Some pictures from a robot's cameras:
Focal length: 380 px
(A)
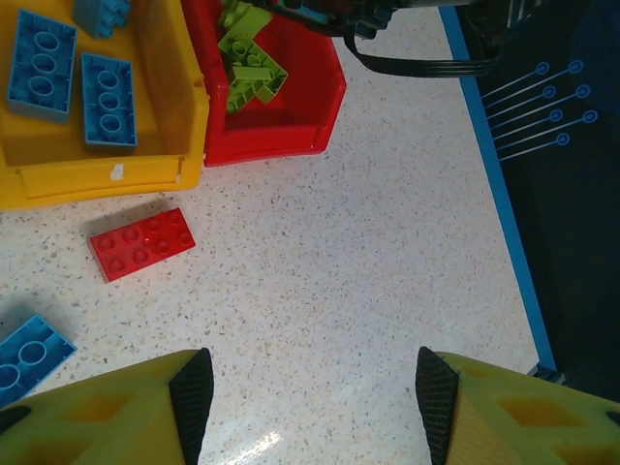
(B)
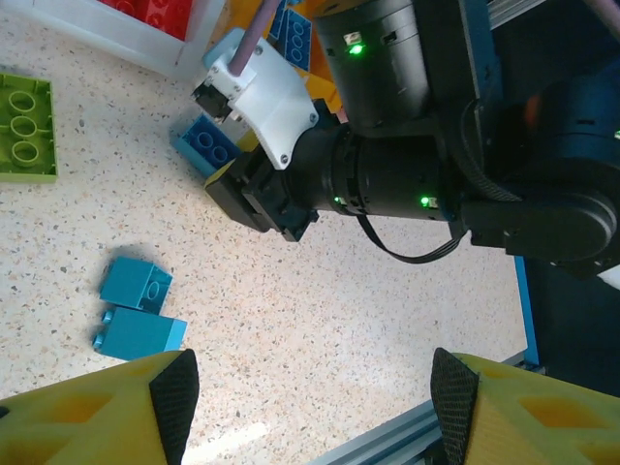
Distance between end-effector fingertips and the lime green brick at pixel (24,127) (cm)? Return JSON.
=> {"estimate_cm": 25}
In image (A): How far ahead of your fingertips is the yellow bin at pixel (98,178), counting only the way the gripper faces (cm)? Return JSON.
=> {"estimate_cm": 15}
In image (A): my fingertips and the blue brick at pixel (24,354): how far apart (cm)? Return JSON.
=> {"estimate_cm": 20}
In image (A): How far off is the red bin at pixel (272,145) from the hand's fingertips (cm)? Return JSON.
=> {"estimate_cm": 25}
